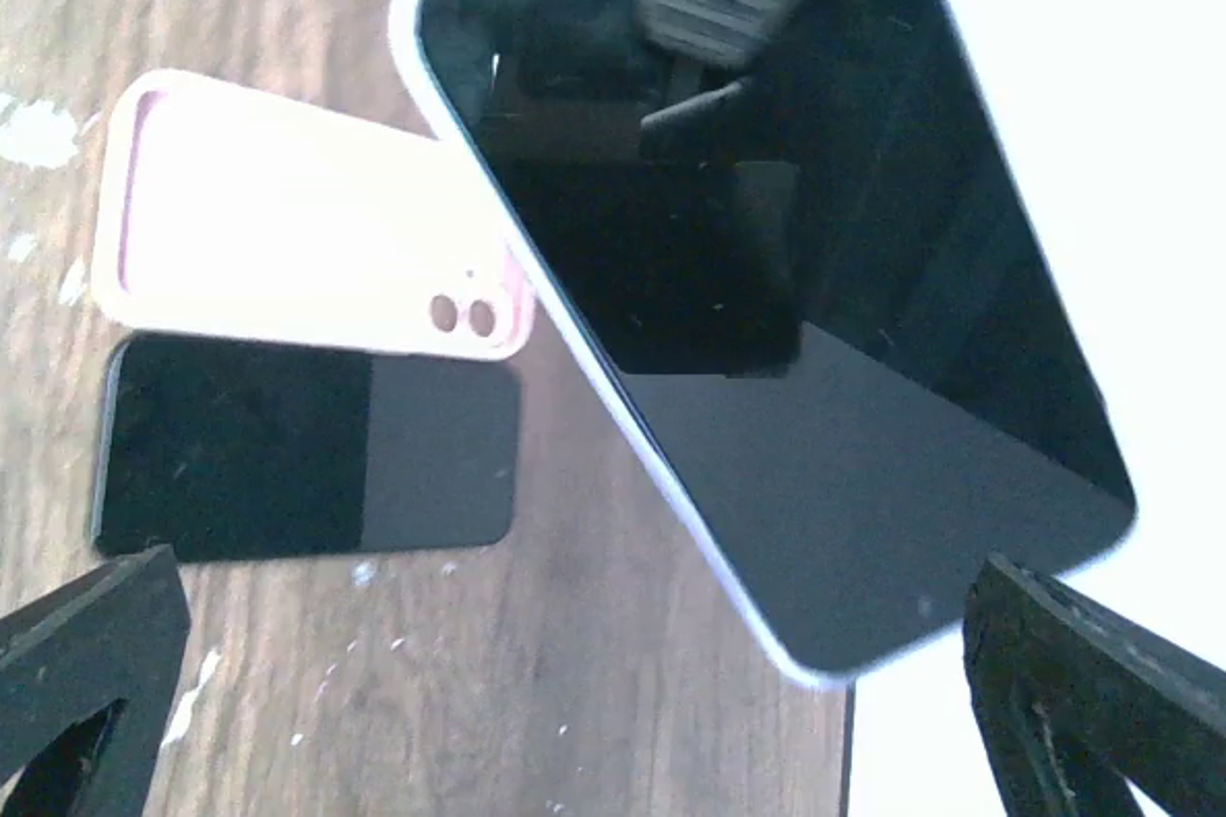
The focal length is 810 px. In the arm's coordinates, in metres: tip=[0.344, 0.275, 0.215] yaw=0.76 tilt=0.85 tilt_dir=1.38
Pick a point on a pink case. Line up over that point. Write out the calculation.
Pink case: at (263, 218)
Spot straight below the gripper: (146, 446)
Offset right in the picture ≈ 0.034 m
Offset up in the picture ≈ 0.071 m
Picture right, in the arm's axes = (cos(yaw), sin(yaw)) = (cos(0.76), sin(0.76)) = (0.725, 0.689)
Picture up, in the arm's axes = (-sin(yaw), cos(yaw)) = (-0.689, 0.725)
Move = offset right × picture right + offset up × picture up = 0.034 × (0.725, 0.689) + 0.071 × (-0.689, 0.725) = (-0.024, 0.075) m
Target = tip + move = (0.344, 0.275) + (-0.024, 0.075) = (0.320, 0.350) m
Distance to move = √((-0.024)² + 0.075²) = 0.079 m
Lined up before the move (within 0.02 m)? 0.079 ≥ 0.02, so no
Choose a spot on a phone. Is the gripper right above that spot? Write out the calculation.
Phone: at (244, 449)
Spot straight below the gripper: (146, 446)
Offset right in the picture ≈ 0.028 m
Offset up in the picture ≈ -0.004 m
Picture right, in the arm's axes = (cos(yaw), sin(yaw)) = (cos(0.76), sin(0.76)) = (0.725, 0.689)
Picture up, in the arm's axes = (-sin(yaw), cos(yaw)) = (-0.689, 0.725)
Move = offset right × picture right + offset up × picture up = 0.028 × (0.725, 0.689) + (-0.004) × (-0.689, 0.725) = (0.023, 0.016) m
Target = tip + move = (0.344, 0.275) + (0.023, 0.016) = (0.367, 0.291) m
Distance to move = √(0.023² + 0.016²) = 0.028 m
Lined up (within 0.02 m)? 0.028 ≥ 0.02, so no
